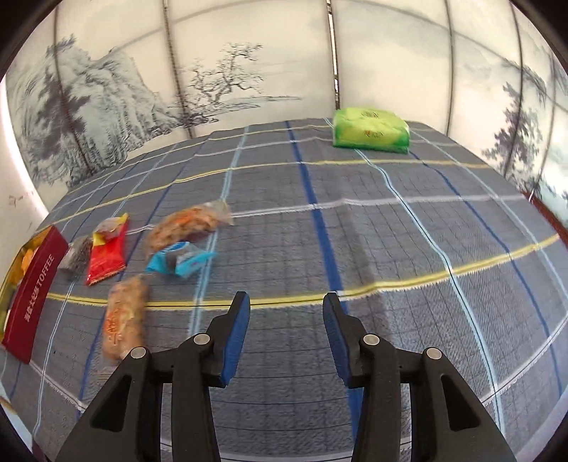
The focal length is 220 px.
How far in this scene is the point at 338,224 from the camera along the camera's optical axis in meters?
0.20

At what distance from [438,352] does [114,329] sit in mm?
199

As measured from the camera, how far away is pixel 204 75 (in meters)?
0.50

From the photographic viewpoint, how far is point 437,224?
18.9cm

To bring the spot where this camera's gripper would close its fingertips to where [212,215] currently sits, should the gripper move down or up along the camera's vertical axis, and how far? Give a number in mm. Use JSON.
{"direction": "up", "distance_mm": 62}

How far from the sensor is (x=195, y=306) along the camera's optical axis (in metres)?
0.15

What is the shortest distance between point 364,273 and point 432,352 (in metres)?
0.10

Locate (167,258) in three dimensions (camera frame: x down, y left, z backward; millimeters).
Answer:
(14, 94, -157)

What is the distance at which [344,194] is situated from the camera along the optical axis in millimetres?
238

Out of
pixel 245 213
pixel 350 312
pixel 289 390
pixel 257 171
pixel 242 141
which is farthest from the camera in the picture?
pixel 242 141

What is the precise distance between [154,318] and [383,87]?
0.81 metres

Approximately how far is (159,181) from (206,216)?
218mm

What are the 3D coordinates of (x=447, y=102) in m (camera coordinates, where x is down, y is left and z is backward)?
(-0.537, -0.631, -0.542)

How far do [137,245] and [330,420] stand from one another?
251 mm

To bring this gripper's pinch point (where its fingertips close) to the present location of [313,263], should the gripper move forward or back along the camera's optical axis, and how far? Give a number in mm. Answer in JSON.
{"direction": "forward", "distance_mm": 43}

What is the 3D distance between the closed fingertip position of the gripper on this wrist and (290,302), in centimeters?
2.1

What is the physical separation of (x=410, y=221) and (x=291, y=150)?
0.766 ft

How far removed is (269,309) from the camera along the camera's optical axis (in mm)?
146

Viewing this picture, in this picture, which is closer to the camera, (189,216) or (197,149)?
(189,216)

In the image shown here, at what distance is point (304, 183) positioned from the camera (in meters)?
0.26

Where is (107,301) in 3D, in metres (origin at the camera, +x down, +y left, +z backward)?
(0.060, 0.178, -0.158)

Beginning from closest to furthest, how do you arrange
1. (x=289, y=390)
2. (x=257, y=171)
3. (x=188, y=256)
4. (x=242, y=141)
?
(x=289, y=390) < (x=188, y=256) < (x=257, y=171) < (x=242, y=141)

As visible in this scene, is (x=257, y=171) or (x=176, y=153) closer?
(x=257, y=171)

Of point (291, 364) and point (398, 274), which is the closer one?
point (291, 364)

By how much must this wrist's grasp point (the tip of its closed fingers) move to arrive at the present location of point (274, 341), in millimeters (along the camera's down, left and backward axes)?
(28, 8, 0)

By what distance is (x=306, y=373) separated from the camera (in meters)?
0.11

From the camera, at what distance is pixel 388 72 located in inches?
19.56
